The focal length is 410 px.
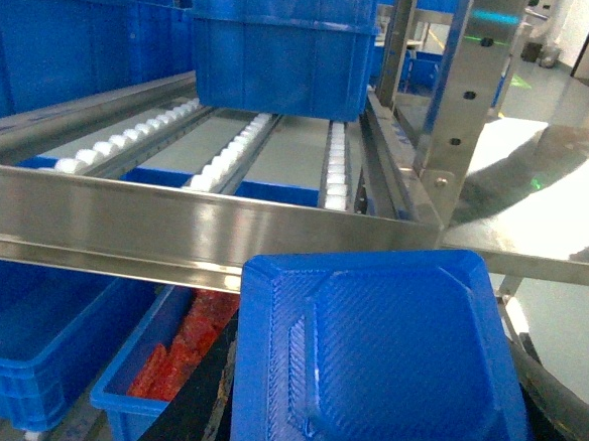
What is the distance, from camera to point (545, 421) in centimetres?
6.0

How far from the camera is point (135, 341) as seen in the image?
70.5 centimetres

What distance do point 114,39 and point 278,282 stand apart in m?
0.83

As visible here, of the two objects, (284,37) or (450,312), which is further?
(284,37)

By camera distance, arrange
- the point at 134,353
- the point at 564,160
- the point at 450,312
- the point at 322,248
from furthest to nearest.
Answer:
the point at 564,160, the point at 134,353, the point at 322,248, the point at 450,312

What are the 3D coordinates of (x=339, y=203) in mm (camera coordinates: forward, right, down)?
(427, 47, -17)

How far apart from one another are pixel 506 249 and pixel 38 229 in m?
0.55

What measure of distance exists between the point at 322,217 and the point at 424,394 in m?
0.28

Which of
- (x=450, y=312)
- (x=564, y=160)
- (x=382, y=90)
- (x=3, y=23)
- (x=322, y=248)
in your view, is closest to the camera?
(x=450, y=312)

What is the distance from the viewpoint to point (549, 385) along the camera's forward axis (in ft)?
0.22

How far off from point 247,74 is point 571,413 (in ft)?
2.55

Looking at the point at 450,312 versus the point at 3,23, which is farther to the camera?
the point at 3,23

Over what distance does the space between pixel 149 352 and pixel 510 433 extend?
0.79 metres

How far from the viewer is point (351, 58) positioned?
72.1 cm

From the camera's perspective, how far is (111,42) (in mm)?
750

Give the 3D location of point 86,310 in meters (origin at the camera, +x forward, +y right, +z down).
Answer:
(0.776, -0.388, 0.169)

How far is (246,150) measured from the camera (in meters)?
0.59

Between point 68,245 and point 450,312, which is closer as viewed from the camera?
point 450,312

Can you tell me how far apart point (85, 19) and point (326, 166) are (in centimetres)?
45.6

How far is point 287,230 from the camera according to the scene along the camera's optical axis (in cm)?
34.9

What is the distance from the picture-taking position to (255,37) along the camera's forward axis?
73.0 centimetres

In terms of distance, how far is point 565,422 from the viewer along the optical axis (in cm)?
5.9

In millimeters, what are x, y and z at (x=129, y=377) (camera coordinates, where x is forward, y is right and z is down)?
(693, -276, 264)
